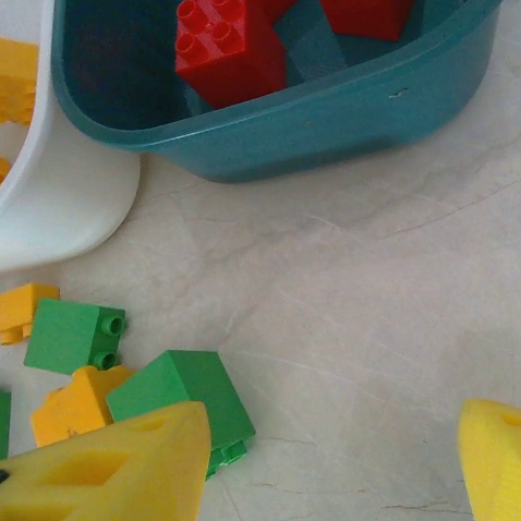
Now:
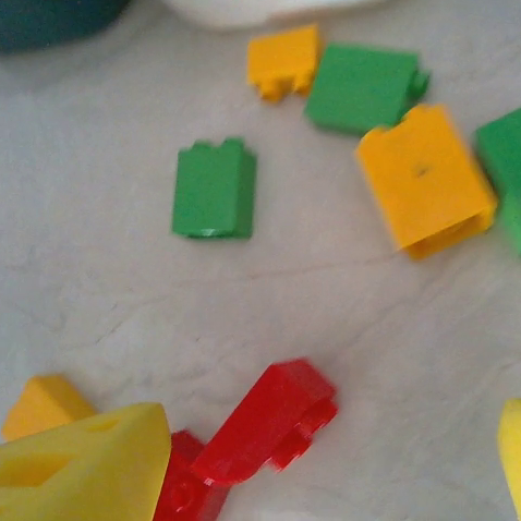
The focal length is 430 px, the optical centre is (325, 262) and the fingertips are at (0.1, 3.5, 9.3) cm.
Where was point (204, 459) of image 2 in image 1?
out of view
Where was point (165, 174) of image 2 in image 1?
out of view
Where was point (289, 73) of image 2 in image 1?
[17, 324]
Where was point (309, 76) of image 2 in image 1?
[30, 328]
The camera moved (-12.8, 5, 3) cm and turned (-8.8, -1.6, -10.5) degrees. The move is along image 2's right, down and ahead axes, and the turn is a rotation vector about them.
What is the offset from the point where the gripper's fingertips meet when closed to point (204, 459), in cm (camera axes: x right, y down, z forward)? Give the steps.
Match in image 1: out of view, so can't triangulate
Depth ~ 14.5 cm
Right of the camera = (x - centre x) * depth / focal length = (204 - 325) * 14.5 / 430 = -4.1 cm
Down from the camera = (y - centre y) * depth / focal length = (459 - 262) * 14.5 / 430 = 6.6 cm
Offset = (right, down, depth) - fingertips = (-4.1, 6.6, 14.5) - (0.1, 3.5, 9.3) = (-4.2, 3.1, 5.2) cm
Is that point where the fingertips would close? no
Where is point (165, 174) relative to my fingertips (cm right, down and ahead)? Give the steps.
Match in image 1: out of view, so can't triangulate
Depth ~ 20.7 cm
Right of the camera = (x - centre x) * depth / focal length = (165 - 325) * 20.7 / 430 = -7.7 cm
Down from the camera = (y - centre y) * depth / focal length = (174 - 262) * 20.7 / 430 = -4.2 cm
Offset = (right, down, depth) - fingertips = (-7.7, -4.2, 20.7) - (0.1, 3.5, 9.3) = (-7.8, -7.7, 11.4) cm
Is that point where the fingertips would close? no
